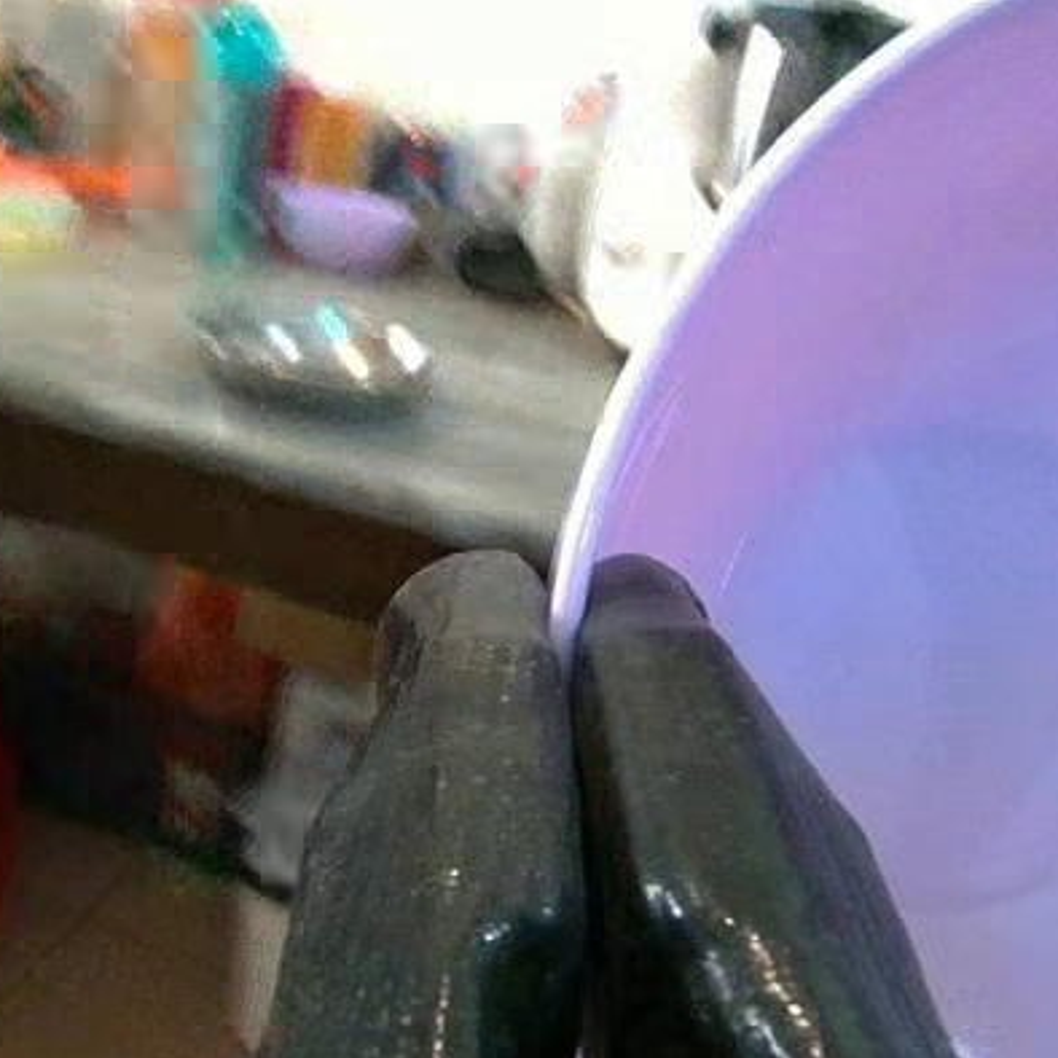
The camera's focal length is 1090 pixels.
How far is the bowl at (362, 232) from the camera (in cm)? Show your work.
Actual span ≈ 13.1 cm
Edges: (272, 218), (413, 241)
Span in the image = √((413 - 272)² + (241 - 218)²) = 143 px
Depth = focal length × actual span / span in the image = 1090 × 13.1 / 143 = 99.9 cm
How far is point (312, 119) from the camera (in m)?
1.07
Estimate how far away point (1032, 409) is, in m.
0.12
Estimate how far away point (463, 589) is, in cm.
8.4
